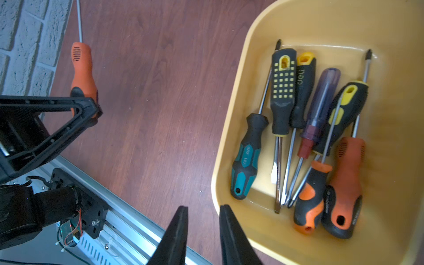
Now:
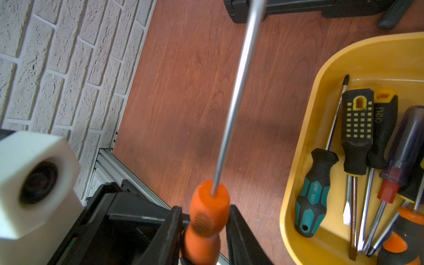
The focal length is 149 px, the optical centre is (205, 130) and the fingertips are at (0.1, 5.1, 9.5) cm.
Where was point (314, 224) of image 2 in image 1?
[246, 186]
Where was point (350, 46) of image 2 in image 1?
[277, 2]
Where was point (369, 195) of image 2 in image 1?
[291, 154]
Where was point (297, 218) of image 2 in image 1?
[232, 183]
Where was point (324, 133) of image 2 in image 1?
[258, 100]
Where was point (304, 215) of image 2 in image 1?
[237, 178]
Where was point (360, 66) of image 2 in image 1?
[290, 30]
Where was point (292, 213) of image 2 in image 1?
[228, 179]
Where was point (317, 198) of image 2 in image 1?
[249, 161]
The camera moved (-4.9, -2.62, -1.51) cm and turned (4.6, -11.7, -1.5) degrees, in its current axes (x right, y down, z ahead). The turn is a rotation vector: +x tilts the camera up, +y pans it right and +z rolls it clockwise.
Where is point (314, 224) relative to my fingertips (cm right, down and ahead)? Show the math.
In image 1: (246, 186)
Lens distortion: small
Without the rotation = (246, 186) rotated by (-4.6, 11.7, 1.5) degrees = (282, 207)
Parallax in x = 282 − 314 = -32 px
Pixels from centre = 282 − 205 = 77 px
Depth = (focal length × move right − pixels from centre × move ahead) ÷ parallax = (149 × (-4.9) − 77 × (-1.51)) ÷ (-32) = (-730.1 − (-116.27)) ÷ (-32) = -613.83 ÷ (-32) = 19.2 cm
Right of the camera ≈ 14.2 cm
Down from the camera ≈ 11.4 cm
Offset = (right, down, depth) − fingertips = (14.2, 11.4, 19.2) − (0.1, 5.1, 9.5) = (14.1, 6.3, 9.7) cm
Between the fingers? no
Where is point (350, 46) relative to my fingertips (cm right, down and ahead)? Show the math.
In image 1: (277, 2)
Lens distortion: small
Without the rotation = (277, 2) rotated by (-4.6, 11.7, 1.5) degrees = (316, 9)
Parallax in y = 9 − 46 = -37 px
Pixels from centre = 9 − 130 = -121 px
Depth = (focal length × move down − pixels from centre × move ahead) ÷ parallax = (149 × (-2.62) − (-121) × (-1.51)) ÷ (-37) = (-390.38 − 182.71) ÷ (-37) = -573.09 ÷ (-37) = 15.5 cm
Right of the camera ≈ 15.2 cm
Down from the camera ≈ -8.2 cm
Offset = (right, down, depth) − fingertips = (15.2, -8.2, 15.5) − (0.1, 5.1, 9.5) = (15.1, -13.3, 6.0) cm
Between the fingers? no
